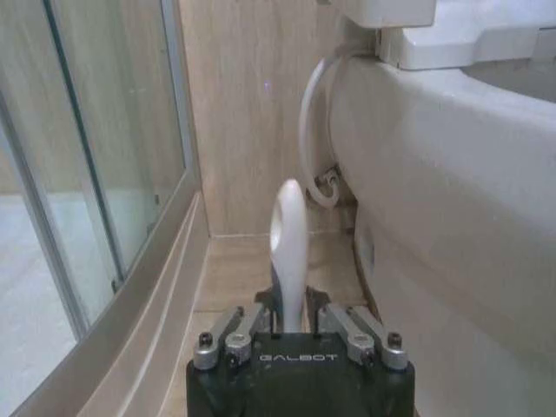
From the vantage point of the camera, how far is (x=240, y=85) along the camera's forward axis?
66.1cm

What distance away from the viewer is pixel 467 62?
32.6 cm

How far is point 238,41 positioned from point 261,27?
5.6 cm

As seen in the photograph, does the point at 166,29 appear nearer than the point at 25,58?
No

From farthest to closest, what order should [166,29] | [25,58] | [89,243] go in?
[166,29] → [89,243] → [25,58]

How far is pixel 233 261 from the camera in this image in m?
0.656

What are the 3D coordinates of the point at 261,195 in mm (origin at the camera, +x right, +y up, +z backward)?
(-46, 37, -726)

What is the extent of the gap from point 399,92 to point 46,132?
0.414m

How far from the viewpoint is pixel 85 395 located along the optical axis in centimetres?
35.1

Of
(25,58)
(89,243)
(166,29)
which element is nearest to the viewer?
(25,58)

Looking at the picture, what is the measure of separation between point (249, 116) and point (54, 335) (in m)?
0.492

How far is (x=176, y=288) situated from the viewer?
1.948ft

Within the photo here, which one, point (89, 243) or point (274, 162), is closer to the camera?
point (89, 243)

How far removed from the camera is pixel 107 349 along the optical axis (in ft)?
1.297

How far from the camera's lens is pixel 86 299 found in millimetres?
375

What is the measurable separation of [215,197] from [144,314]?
0.301 m

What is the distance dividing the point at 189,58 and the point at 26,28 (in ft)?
1.188

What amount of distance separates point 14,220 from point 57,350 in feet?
0.396

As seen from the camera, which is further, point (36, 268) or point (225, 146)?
point (225, 146)

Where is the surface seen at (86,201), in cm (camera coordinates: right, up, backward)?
(-27.6, 1.3, -39.9)

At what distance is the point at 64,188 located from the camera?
1.176 ft

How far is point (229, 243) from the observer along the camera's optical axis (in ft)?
2.322

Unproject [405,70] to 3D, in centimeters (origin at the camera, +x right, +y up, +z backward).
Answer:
(14.7, 12.7, -32.7)
